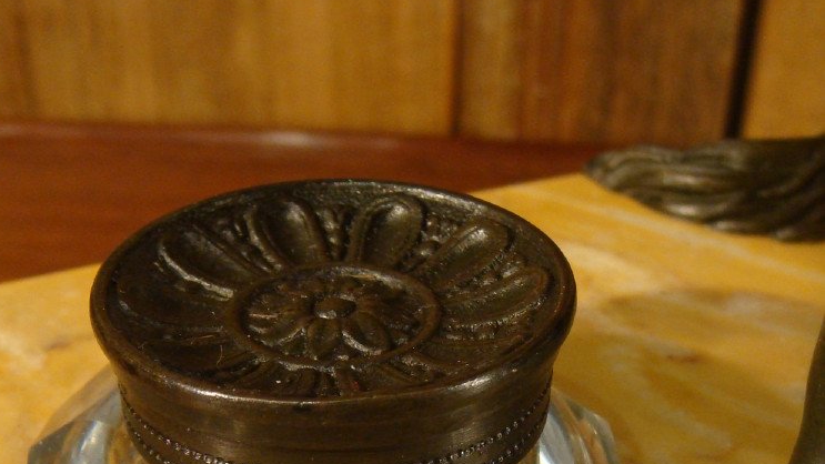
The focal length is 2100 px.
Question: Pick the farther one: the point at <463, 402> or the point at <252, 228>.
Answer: The point at <252, 228> is more distant.

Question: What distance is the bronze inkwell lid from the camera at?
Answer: 0.229 metres.

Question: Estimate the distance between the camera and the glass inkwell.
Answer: Around 0.218 metres.

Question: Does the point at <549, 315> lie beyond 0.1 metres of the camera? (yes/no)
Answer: Yes

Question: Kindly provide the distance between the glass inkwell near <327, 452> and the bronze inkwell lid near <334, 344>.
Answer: My estimate is 0.017 metres.

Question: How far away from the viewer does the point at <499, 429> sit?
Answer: I'd estimate 0.225 metres.

